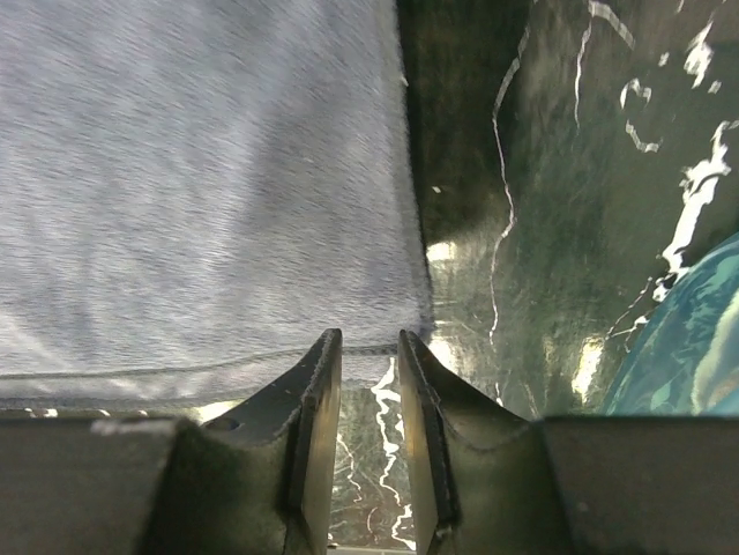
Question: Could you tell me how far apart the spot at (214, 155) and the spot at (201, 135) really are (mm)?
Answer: 7 mm

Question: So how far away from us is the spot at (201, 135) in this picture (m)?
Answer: 0.149 m

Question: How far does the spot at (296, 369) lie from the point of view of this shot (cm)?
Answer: 10.7 cm

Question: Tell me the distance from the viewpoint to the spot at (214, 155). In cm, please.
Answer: 15.2 cm

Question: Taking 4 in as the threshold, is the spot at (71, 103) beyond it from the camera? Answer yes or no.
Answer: yes

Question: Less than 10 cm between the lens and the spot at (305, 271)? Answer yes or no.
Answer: no

